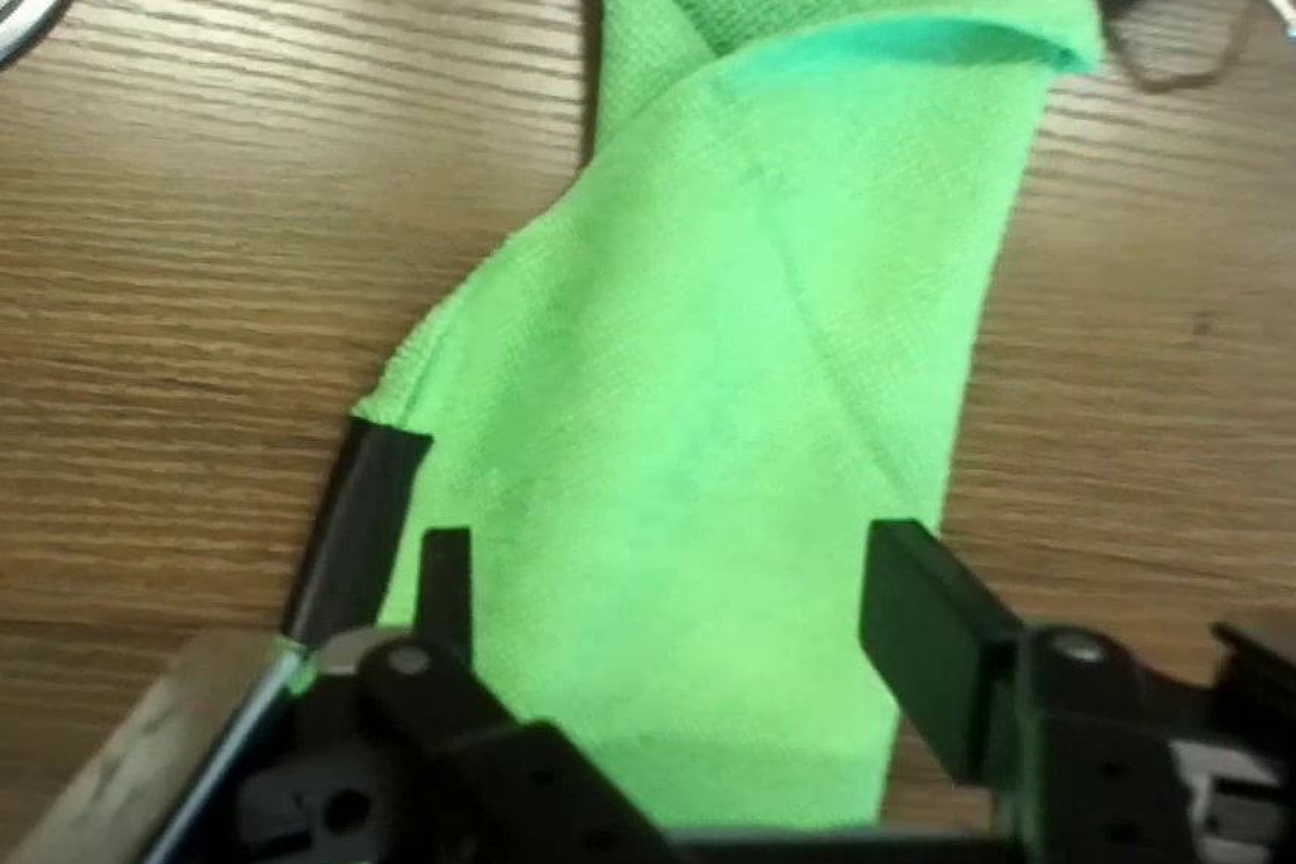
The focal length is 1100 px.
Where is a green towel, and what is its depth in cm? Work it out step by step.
Location: (680, 378)
Endpoints: (470, 279), (955, 421)
Span in pixels = sqrt((955 - 470)^2 + (421 - 279)^2) = 505 px
True span: about 11.2 cm
Depth = focal length * true span / span in pixels = 1100 * 11.2 / 505 = 24.4 cm
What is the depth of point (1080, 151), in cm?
24.8
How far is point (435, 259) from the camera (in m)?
0.243
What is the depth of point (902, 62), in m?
0.237
